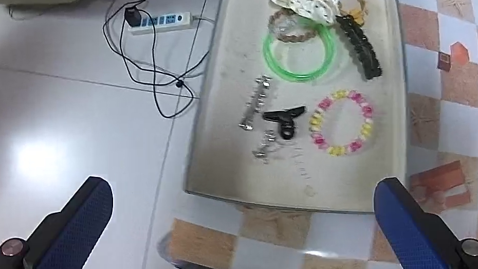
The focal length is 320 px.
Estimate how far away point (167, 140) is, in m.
0.899
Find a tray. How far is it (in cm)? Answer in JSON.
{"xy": [300, 177], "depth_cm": 30.1}
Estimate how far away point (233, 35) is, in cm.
36.7
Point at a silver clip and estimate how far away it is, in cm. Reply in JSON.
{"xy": [263, 82], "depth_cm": 33.7}
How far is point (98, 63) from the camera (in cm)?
101.2
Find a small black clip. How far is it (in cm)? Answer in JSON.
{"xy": [286, 117], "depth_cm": 30.8}
